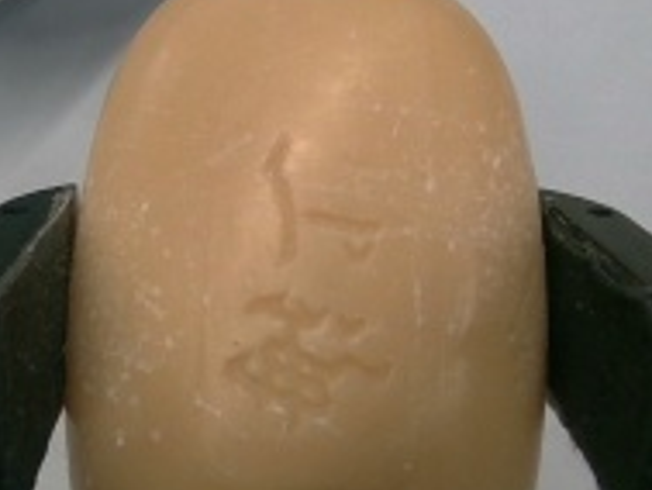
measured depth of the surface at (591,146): 19.5 cm
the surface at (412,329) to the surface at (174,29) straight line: 4.5 cm
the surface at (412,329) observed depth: 7.7 cm
